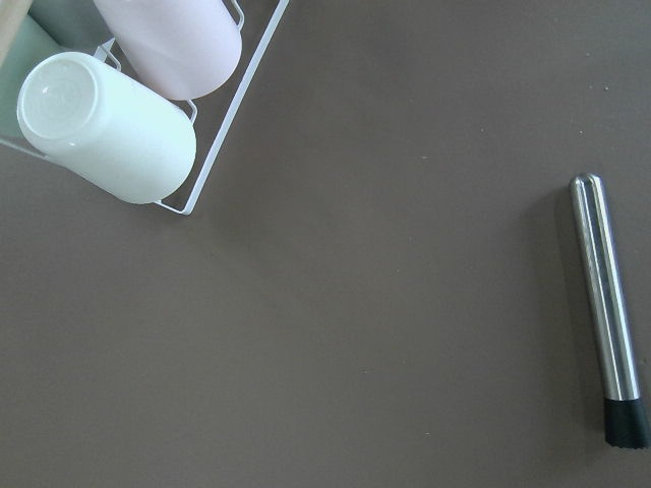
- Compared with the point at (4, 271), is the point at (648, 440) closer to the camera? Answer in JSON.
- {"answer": true}
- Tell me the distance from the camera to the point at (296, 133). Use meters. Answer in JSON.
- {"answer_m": 0.398}
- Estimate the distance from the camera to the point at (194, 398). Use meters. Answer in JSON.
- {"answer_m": 0.394}
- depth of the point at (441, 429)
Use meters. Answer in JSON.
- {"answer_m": 0.378}
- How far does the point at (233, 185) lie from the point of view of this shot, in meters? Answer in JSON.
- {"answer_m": 0.400}
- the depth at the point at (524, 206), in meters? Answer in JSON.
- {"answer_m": 0.382}
